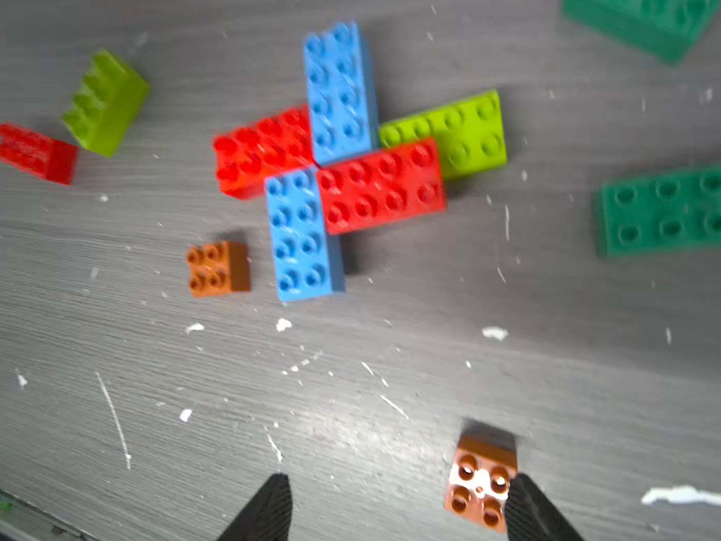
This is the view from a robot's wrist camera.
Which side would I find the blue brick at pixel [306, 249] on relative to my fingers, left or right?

left

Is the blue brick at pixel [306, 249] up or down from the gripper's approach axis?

up

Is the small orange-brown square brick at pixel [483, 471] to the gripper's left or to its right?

right

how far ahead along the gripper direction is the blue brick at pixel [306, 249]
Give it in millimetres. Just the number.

111

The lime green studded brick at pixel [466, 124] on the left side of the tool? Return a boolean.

False

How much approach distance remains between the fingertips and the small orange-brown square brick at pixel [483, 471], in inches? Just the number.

2.3

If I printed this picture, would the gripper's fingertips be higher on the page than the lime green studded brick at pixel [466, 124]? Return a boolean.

False

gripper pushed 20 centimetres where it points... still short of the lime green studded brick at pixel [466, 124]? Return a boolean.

False

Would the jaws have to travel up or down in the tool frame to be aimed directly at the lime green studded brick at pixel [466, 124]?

up

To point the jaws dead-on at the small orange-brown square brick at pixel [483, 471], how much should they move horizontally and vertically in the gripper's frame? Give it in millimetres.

right by 39, then down by 67

